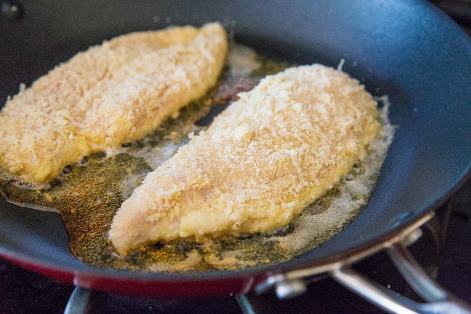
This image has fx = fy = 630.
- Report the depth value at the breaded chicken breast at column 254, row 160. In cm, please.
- Approximately 31.3 cm
